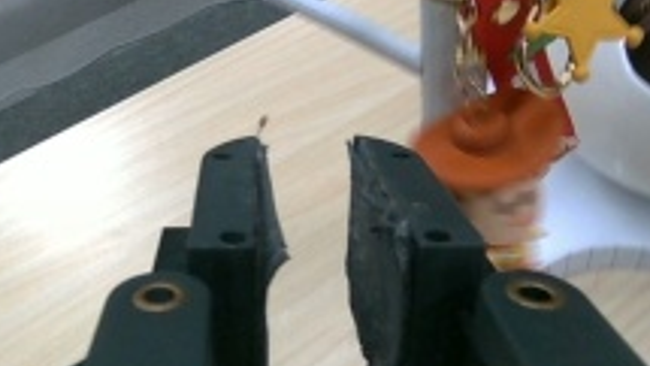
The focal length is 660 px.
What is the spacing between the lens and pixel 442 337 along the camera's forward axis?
0.08 meters

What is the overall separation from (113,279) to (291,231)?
0.299ft

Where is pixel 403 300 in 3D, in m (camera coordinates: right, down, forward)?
(0.009, 0.014, 0.081)

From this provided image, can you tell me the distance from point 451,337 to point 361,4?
0.41 meters

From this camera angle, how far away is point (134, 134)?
0.39 metres

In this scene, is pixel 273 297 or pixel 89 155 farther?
pixel 89 155

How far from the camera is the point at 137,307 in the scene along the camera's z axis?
0.07 meters

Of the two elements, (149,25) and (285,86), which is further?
(149,25)

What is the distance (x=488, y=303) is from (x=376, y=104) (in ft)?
1.04

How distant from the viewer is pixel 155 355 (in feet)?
0.20

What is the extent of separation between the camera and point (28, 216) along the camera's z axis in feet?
1.15

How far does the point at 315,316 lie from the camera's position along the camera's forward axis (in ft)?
0.97

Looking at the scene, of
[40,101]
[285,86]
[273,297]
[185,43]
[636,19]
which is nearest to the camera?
[636,19]

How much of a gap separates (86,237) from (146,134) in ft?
0.26

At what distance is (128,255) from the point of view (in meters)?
0.33

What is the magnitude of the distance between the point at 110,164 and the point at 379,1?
22.0 cm

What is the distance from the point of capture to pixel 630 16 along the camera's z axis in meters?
0.26

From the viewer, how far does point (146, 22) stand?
1716mm

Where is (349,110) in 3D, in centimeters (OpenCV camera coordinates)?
(1.3, -4.3, 38.5)

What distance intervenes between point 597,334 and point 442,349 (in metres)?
0.02

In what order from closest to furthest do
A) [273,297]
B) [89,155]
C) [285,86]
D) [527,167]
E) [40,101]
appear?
[527,167], [273,297], [89,155], [285,86], [40,101]

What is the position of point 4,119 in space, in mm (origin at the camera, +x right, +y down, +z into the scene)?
(-765, -151, 1489)

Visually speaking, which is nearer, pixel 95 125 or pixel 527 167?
pixel 527 167
